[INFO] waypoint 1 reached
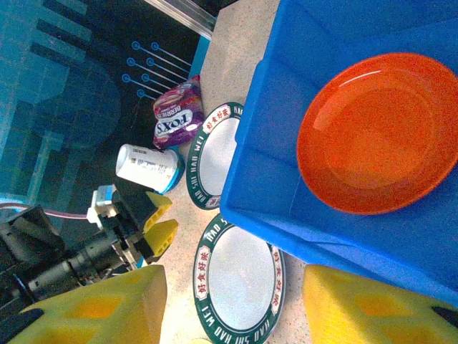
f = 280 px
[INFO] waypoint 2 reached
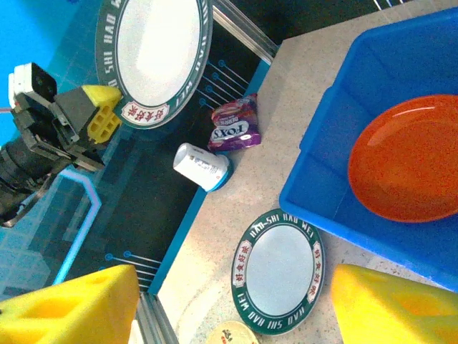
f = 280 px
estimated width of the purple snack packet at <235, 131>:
100 millimeters
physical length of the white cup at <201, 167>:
127 millimeters
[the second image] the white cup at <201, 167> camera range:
596 millimeters
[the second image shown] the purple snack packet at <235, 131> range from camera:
620 millimeters
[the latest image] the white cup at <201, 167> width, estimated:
72 millimeters
